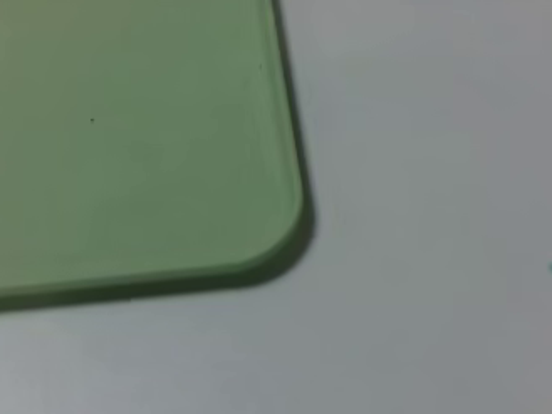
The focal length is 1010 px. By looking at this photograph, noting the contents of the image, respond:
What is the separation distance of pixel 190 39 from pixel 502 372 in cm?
20.6

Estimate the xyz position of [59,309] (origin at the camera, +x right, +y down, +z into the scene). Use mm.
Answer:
(-84, 40, 393)

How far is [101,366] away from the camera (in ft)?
1.24

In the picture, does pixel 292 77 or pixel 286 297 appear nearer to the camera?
pixel 286 297

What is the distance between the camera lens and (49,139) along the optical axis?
436 mm

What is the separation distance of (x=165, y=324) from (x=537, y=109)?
7.41 inches

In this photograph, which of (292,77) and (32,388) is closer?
(32,388)

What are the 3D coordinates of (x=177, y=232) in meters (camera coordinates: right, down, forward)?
(-0.040, 0.010, 0.409)

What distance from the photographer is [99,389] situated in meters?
0.37

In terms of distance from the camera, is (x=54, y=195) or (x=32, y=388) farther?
(x=54, y=195)

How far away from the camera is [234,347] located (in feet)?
1.26

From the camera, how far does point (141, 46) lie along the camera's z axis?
46.5cm

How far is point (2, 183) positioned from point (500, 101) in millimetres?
217

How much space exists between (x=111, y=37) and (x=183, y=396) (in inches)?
7.14

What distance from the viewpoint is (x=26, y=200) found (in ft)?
1.37

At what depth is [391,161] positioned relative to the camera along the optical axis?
1.417 feet

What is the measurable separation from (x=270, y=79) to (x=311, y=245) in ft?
0.28

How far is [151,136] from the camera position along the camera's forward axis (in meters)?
0.44

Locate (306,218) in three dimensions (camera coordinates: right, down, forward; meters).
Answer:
(0.012, 0.005, 0.416)

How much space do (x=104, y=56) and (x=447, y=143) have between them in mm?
158

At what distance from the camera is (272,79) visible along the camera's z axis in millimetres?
453
